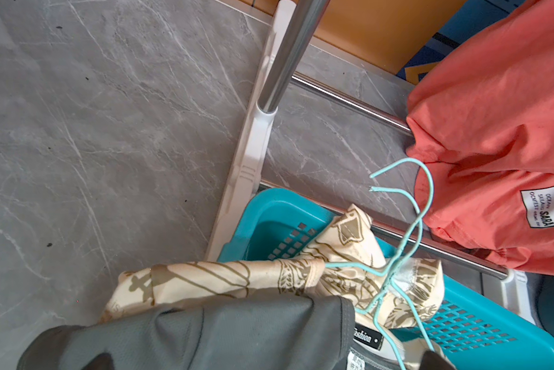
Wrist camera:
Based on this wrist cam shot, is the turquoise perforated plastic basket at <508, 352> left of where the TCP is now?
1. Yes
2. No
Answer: 2. No
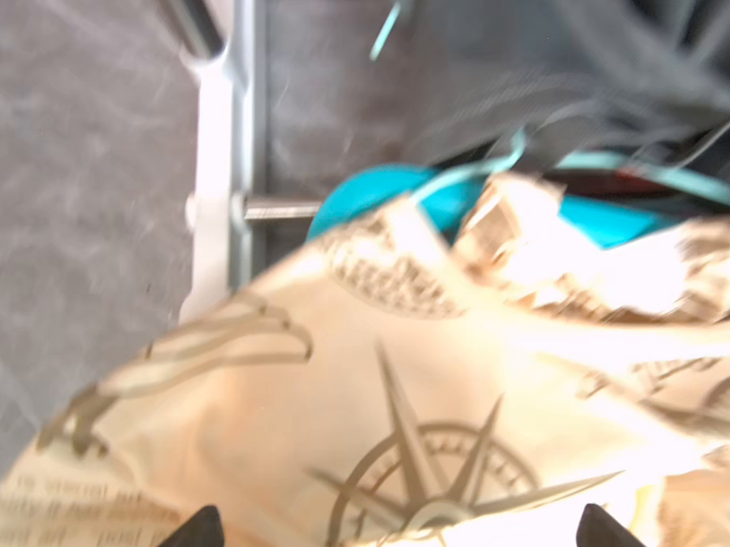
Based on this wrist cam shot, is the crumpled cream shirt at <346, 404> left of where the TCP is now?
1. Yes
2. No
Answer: 1. Yes
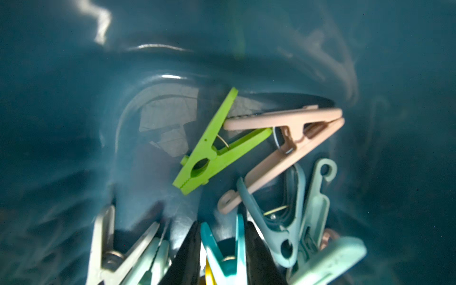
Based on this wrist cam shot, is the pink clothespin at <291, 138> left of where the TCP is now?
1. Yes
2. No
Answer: 2. No
